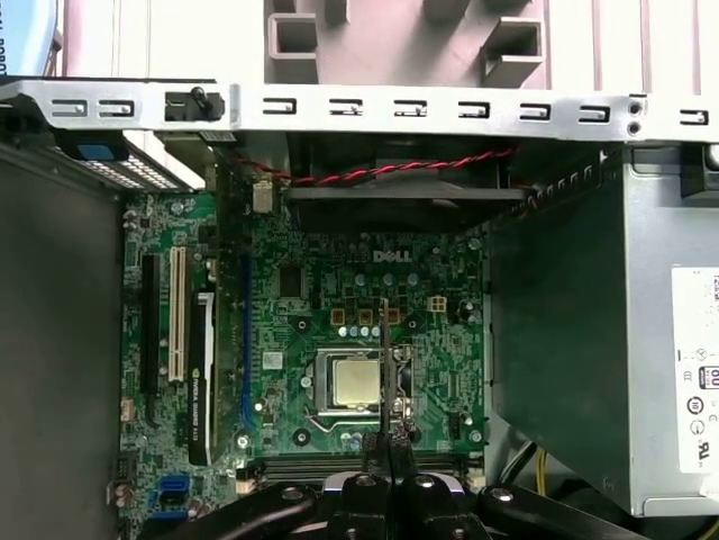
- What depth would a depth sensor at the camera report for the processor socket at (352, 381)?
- 296 mm
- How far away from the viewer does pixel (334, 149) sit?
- 166 mm
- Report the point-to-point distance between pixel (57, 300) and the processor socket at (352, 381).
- 177 mm
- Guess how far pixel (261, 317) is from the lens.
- 300 mm
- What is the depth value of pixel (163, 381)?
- 292 mm
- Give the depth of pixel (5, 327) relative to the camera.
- 194 mm
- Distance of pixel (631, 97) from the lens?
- 157 mm
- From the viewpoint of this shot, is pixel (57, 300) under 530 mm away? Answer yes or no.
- yes
